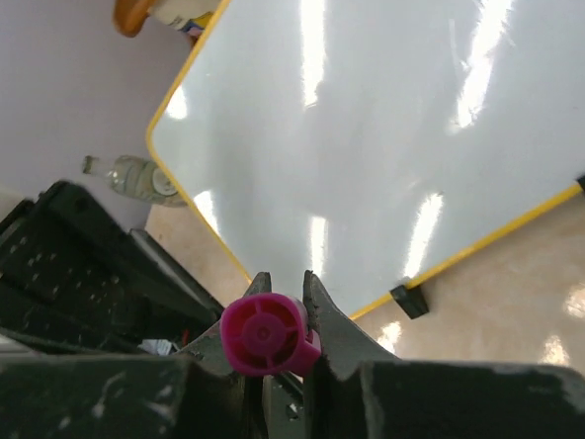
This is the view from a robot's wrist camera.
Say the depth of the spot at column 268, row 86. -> 32.2 cm.
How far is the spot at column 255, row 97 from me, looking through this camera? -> 33.1 cm.
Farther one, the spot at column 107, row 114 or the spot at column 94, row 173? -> The spot at column 107, row 114.
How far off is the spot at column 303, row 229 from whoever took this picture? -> 34.9 cm.
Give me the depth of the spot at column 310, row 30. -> 28.9 cm.
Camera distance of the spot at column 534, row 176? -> 24.5 cm.
